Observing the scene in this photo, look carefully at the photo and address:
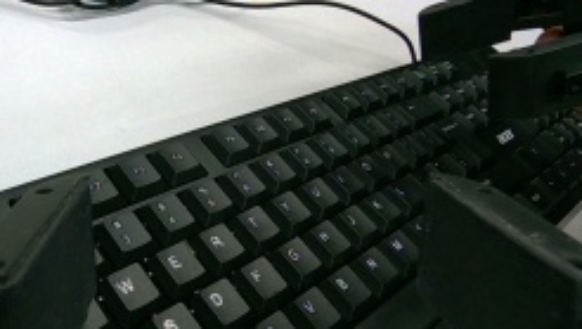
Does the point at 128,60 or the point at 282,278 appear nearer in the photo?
the point at 282,278

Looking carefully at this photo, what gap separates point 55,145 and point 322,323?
0.134 m

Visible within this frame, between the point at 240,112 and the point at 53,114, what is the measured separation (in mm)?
99

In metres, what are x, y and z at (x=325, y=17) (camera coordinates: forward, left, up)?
(0.408, -0.025, 0.114)

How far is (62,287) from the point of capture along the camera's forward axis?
81mm

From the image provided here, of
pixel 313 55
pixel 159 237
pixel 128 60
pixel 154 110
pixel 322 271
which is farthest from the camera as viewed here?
pixel 313 55

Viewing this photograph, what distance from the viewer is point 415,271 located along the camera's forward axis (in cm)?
22.0

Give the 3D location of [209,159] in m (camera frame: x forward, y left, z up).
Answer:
(0.215, 0.035, 0.002)

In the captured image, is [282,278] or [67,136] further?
[67,136]

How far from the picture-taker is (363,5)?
45.0 centimetres

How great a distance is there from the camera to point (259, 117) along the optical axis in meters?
0.243

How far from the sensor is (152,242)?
172 millimetres

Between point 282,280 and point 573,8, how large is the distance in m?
0.165

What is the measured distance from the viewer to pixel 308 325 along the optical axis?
0.176 metres

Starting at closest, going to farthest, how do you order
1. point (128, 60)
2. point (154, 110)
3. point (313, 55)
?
point (154, 110)
point (128, 60)
point (313, 55)

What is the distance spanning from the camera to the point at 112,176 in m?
0.189

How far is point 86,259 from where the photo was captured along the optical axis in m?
0.094

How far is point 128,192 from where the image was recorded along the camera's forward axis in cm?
18.5

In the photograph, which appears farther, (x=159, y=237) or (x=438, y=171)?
(x=438, y=171)

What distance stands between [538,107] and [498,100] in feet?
0.043

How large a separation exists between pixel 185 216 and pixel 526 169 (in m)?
0.214

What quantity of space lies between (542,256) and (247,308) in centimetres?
11.0

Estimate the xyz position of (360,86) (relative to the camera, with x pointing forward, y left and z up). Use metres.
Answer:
(0.301, -0.038, 0.044)
